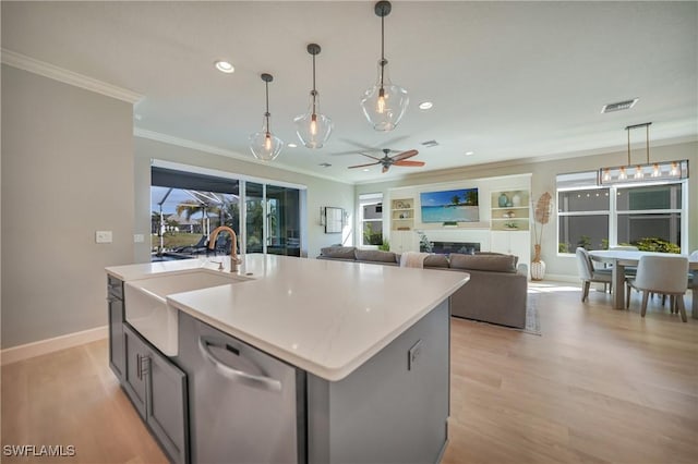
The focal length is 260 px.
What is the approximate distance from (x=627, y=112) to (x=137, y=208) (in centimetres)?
696

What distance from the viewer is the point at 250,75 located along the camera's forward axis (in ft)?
8.55

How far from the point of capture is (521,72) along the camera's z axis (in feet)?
8.37

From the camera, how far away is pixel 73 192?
2.64m

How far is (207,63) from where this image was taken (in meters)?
2.43

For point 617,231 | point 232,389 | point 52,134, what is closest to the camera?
point 232,389

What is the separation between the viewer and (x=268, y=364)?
730 millimetres

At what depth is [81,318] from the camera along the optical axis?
271 cm

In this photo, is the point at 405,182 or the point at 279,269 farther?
the point at 405,182

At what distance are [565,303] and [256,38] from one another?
5.28 m

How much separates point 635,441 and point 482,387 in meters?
0.80

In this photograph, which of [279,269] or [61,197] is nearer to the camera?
[279,269]

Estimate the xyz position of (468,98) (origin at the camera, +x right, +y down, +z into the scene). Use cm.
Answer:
(141, -158, 308)

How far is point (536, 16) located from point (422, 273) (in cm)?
205

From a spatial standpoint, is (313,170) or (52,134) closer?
(52,134)

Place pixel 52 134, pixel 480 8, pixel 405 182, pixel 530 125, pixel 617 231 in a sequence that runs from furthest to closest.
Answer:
1. pixel 405 182
2. pixel 617 231
3. pixel 530 125
4. pixel 52 134
5. pixel 480 8

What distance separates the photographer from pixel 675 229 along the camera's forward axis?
471cm

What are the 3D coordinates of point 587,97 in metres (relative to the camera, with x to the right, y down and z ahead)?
(2.79, -1.58, 3.05)

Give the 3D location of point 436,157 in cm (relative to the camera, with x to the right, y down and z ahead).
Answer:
(192, -163, 569)

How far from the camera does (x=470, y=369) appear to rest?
7.36 ft

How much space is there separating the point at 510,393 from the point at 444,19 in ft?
9.17

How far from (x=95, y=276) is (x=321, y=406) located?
3372mm

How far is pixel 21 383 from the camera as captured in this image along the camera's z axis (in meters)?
2.01
